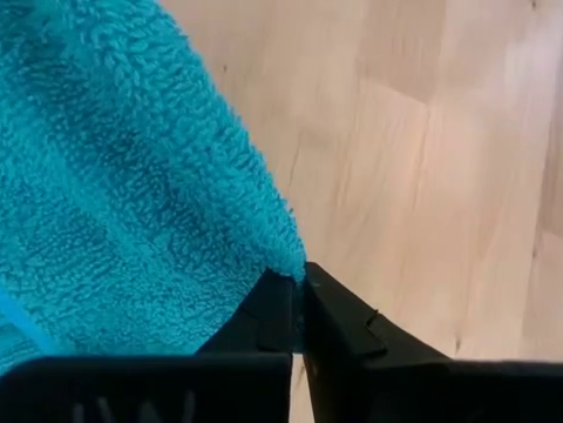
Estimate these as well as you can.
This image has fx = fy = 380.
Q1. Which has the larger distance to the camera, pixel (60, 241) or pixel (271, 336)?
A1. pixel (60, 241)

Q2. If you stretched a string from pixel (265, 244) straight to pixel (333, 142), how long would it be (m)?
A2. 0.073

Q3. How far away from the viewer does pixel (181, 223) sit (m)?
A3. 0.114

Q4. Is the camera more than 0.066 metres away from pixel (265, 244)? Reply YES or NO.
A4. YES.

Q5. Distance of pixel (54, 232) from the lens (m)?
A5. 0.111

